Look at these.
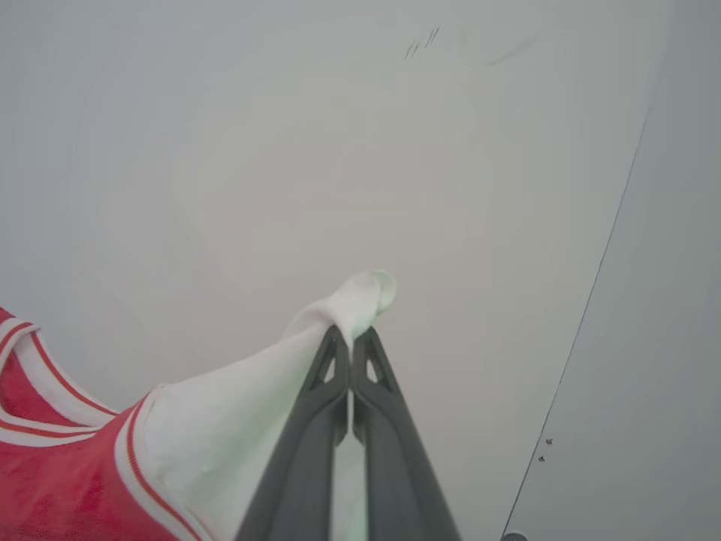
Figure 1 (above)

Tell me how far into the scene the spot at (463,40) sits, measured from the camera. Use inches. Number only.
15.9
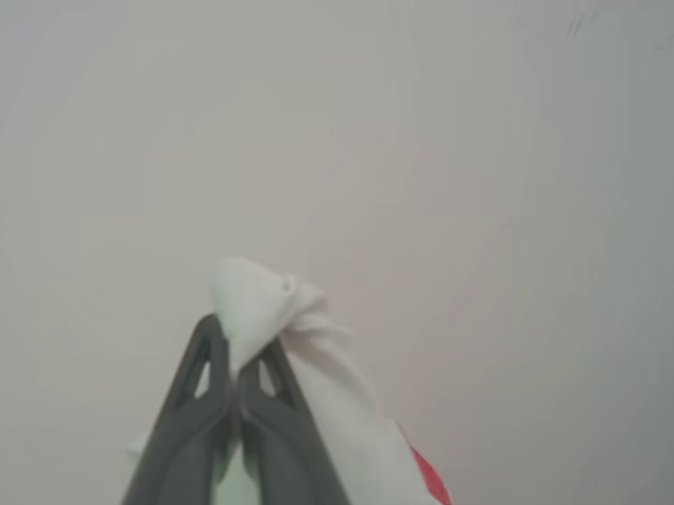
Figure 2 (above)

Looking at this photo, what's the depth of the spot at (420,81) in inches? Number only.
12.7
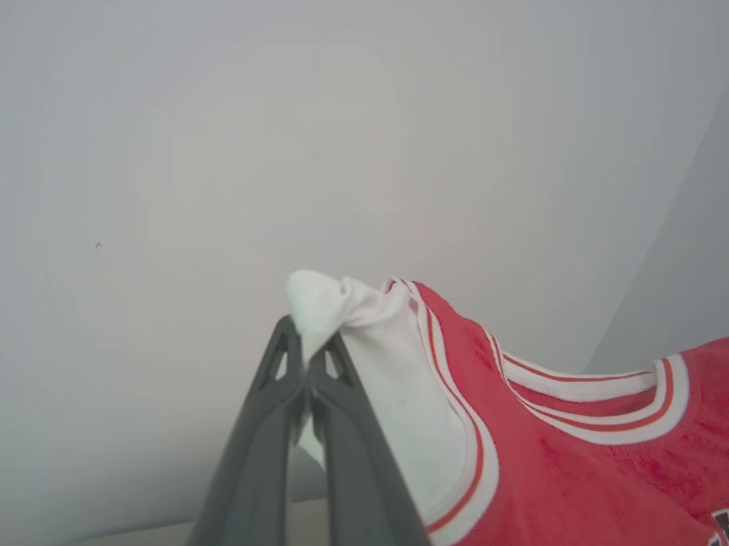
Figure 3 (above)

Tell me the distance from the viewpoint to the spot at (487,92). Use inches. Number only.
17.3
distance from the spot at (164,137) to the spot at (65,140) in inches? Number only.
3.4
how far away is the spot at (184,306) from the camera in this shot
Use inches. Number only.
17.1
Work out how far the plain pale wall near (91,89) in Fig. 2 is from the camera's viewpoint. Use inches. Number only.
9.7
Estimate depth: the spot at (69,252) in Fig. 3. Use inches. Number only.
14.8
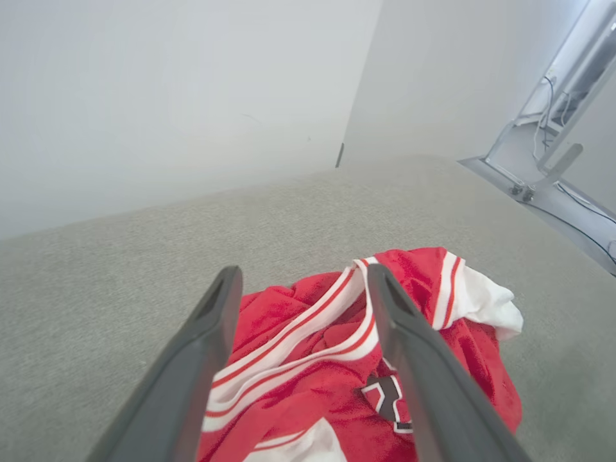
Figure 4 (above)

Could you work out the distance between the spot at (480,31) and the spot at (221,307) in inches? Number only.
41.1
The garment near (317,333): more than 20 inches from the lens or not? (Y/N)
N
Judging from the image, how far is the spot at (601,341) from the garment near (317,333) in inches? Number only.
14.3
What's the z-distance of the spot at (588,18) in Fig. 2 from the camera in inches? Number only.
14.8
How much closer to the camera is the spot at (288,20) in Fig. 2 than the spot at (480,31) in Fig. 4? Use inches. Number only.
21.3
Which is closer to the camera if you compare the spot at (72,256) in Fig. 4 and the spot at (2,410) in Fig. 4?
spot at (2,410) in Fig. 4
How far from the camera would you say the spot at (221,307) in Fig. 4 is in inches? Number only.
3.4
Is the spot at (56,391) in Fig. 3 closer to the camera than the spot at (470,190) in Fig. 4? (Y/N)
Y
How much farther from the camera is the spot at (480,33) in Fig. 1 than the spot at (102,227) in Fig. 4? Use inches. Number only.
2.7
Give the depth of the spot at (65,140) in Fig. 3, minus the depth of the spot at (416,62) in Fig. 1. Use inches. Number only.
-3.3
